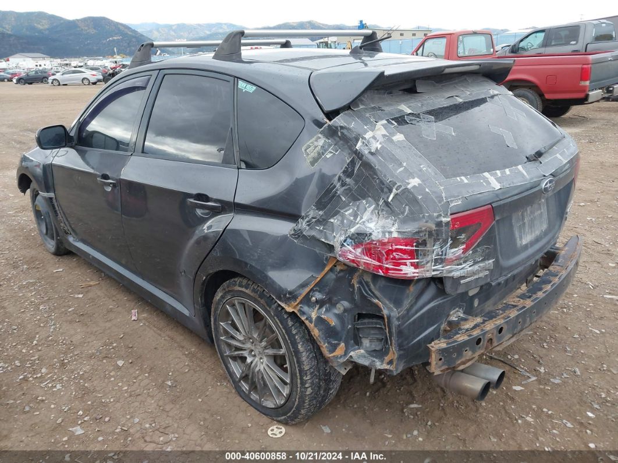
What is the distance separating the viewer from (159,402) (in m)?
2.80

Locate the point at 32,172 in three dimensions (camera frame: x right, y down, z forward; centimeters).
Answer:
(-253, -54, 438)

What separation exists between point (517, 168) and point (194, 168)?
169 centimetres

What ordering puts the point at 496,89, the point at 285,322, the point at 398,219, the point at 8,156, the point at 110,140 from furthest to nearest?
the point at 8,156
the point at 110,140
the point at 496,89
the point at 285,322
the point at 398,219

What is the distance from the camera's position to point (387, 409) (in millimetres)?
2693

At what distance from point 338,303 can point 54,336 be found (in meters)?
2.45

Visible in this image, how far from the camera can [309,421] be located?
2.63 meters

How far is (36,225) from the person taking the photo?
528 centimetres

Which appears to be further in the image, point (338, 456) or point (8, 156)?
point (8, 156)

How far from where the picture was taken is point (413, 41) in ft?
116

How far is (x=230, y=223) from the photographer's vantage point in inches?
96.3

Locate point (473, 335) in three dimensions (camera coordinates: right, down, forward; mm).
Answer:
(723, 456, 2096)

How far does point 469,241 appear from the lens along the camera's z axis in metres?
2.00

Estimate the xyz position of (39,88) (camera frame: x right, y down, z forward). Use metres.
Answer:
(-20.25, -10.77, 36.00)

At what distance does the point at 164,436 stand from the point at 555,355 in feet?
7.96

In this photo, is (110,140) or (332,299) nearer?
(332,299)

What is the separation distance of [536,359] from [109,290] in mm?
3340

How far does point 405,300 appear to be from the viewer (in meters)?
1.99

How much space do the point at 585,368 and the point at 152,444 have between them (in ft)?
8.43

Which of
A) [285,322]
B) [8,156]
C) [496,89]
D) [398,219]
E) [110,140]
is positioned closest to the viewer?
[398,219]

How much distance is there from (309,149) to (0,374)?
2.55m

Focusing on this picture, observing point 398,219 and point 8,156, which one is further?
point 8,156

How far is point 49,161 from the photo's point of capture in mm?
4121
